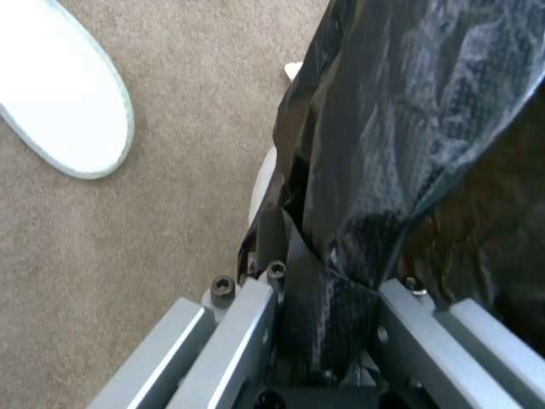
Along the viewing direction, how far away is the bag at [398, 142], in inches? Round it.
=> 3
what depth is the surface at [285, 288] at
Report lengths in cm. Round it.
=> 9
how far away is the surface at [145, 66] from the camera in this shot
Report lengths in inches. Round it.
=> 15
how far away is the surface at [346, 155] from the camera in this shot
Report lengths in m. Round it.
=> 0.07
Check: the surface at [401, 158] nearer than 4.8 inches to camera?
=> yes
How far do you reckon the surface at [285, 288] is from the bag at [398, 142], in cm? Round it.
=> 5
